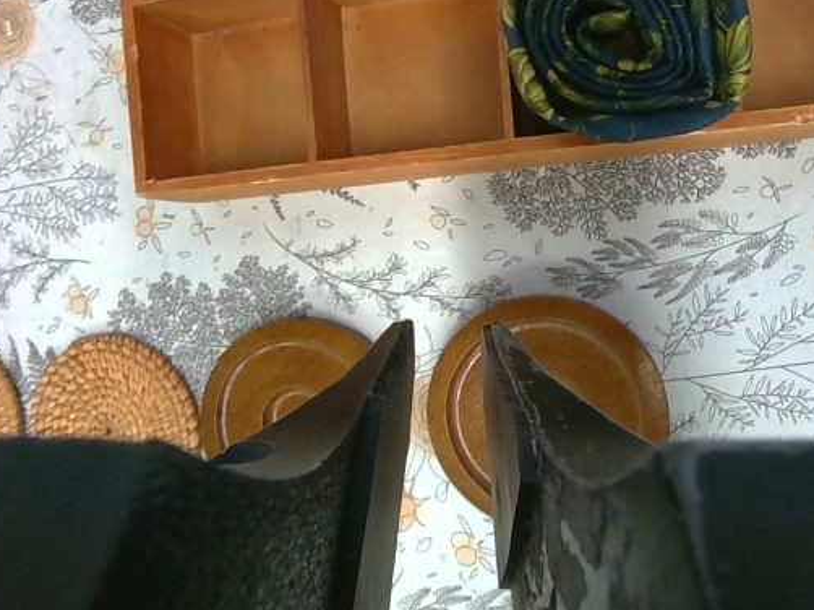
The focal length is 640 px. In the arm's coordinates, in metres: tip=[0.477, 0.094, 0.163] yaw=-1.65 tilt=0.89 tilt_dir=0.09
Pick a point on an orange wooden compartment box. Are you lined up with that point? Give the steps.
Orange wooden compartment box: at (226, 20)
Where the gripper would land, going straight down: (517, 300)
Offset right in the picture ≈ -0.141 m
Offset up in the picture ≈ 0.137 m
Picture right, in the arm's axes = (cos(yaw), sin(yaw)) = (cos(-1.65), sin(-1.65)) = (-0.079, -0.997)
Picture up, in the arm's axes = (-sin(yaw), cos(yaw)) = (0.997, -0.079)
Move = offset right × picture right + offset up × picture up = -0.141 × (-0.079, -0.997) + 0.137 × (0.997, -0.079) = (0.148, 0.130) m
New position = tip + move = (0.477, 0.094) + (0.148, 0.130) = (0.625, 0.224) m
Length of the move = √(0.148² + 0.130²) = 0.197 m
Lined up (within 0.02 m)? 0.197 ≥ 0.02, so no
